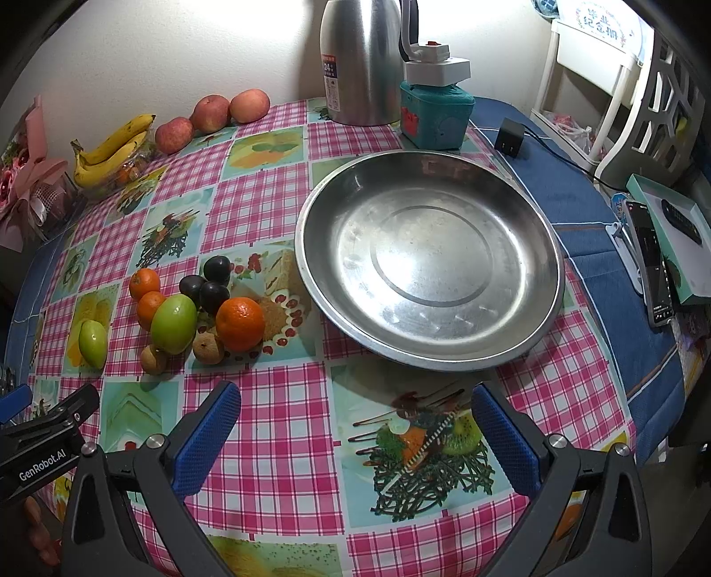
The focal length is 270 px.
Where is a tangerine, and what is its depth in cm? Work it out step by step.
Position in the image: (240, 317)
Endpoints: (235, 297), (245, 351)
Span in pixels = √((245 - 235)² + (351 - 297)²) = 55 px
Actual span ≈ 3.8 cm
Distance from the camera = focal length × actual span / span in pixels = 270 × 3.8 / 55 = 18.7 cm
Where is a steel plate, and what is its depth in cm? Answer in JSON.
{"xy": [430, 261], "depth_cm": 22.5}
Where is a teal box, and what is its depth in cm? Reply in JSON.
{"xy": [435, 115], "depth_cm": 25.0}
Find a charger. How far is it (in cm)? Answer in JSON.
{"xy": [509, 137], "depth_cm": 27.8}
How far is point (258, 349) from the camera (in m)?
0.20
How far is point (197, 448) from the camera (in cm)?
6.6
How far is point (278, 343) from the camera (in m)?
0.20
